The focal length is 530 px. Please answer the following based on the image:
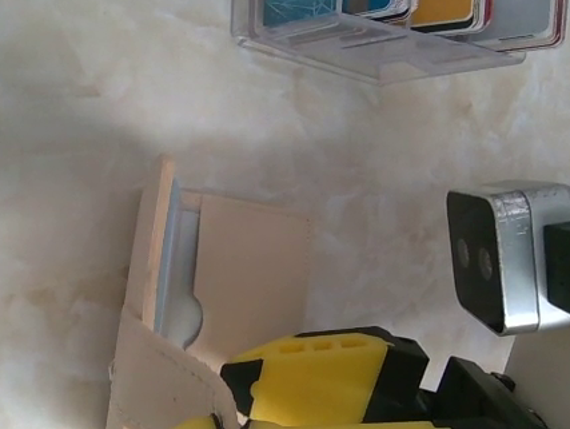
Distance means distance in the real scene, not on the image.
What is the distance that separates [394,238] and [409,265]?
20mm

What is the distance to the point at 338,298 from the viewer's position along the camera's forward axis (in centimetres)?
27.0

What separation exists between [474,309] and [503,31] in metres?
0.130

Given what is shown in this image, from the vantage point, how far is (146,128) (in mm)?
204

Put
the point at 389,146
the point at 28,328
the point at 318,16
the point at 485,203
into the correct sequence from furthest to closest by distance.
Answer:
the point at 389,146 > the point at 318,16 > the point at 28,328 > the point at 485,203

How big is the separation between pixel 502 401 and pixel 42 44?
0.190 meters

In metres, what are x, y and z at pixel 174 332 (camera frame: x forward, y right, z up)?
(0.210, -0.046, -0.048)

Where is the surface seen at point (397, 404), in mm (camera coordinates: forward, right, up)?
(193, 41, -70)

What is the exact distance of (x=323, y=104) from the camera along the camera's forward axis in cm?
26.4

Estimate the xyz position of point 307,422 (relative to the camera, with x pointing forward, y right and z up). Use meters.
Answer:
(0.192, 0.009, -0.078)

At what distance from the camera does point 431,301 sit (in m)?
0.320

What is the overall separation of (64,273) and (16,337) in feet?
0.091

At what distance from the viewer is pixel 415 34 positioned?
8.87 inches

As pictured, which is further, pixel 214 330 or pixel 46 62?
pixel 214 330

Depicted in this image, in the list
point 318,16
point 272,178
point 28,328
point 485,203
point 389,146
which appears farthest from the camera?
point 389,146

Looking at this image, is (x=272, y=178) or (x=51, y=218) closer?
(x=51, y=218)

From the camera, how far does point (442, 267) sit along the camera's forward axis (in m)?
0.326

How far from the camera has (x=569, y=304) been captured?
142 millimetres

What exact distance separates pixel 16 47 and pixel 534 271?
17.6 cm

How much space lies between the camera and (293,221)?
251mm

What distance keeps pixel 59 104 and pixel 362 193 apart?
0.517 ft

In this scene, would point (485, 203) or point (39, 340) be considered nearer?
point (485, 203)

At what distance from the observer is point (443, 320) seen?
32.8 centimetres
